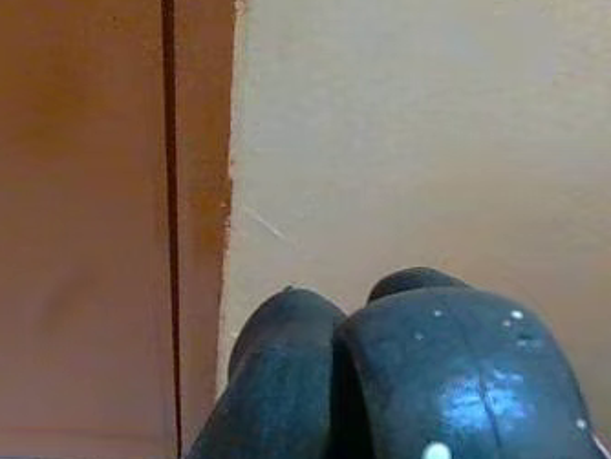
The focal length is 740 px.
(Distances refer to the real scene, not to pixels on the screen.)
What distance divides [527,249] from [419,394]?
0.499m

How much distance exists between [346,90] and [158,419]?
46.8 centimetres

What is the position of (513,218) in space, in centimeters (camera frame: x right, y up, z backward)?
(14.5, 0.7, -51.2)

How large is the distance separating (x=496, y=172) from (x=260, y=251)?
0.594ft

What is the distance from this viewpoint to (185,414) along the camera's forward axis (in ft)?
2.468

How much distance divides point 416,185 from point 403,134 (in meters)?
0.043

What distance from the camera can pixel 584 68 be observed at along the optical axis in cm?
42.9

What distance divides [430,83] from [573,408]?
0.394 m

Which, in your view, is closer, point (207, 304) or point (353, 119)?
point (353, 119)

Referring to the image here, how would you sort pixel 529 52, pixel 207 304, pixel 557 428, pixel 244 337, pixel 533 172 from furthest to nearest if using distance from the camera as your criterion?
pixel 207 304, pixel 533 172, pixel 529 52, pixel 244 337, pixel 557 428

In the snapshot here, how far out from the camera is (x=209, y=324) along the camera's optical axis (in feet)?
2.058

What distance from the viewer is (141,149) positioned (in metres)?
0.495

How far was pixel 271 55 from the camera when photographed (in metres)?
0.432

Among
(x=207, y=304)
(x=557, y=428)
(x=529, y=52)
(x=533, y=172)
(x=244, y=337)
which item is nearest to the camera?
(x=557, y=428)

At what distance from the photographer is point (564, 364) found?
65 mm

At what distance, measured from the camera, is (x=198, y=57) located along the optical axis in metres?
0.434

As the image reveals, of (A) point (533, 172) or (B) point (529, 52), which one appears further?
(A) point (533, 172)

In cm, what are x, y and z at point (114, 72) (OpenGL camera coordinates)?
(-11.5, 9.4, -45.2)

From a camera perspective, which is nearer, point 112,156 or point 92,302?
point 112,156

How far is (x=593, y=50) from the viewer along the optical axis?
0.420 meters

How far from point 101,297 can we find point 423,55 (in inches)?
13.48

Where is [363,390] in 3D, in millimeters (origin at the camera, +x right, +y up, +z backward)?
(5, -14, -61)

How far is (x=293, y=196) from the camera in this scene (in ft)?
1.676
